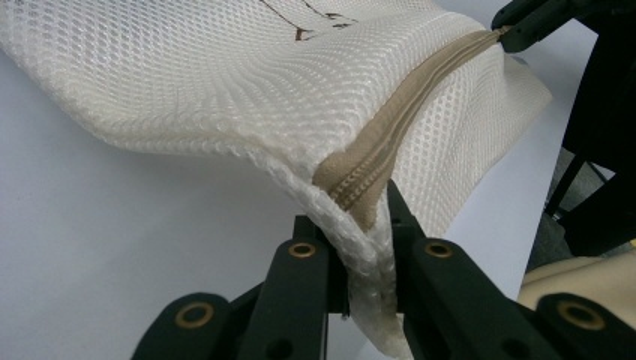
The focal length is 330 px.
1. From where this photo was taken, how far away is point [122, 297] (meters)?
0.11 meters
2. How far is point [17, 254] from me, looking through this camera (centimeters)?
11 centimeters
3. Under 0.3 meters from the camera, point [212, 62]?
yes
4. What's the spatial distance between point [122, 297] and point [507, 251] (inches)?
7 inches
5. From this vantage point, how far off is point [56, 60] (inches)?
5 inches
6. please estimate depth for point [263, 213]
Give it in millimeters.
144 millimeters
